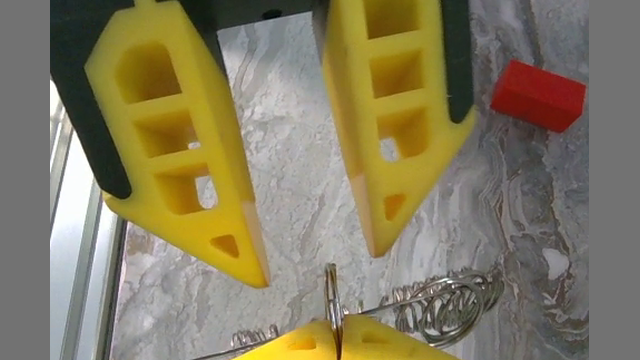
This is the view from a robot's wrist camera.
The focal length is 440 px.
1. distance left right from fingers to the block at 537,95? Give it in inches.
right by 5.9 inches
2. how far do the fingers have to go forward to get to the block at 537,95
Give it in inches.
9.7 inches
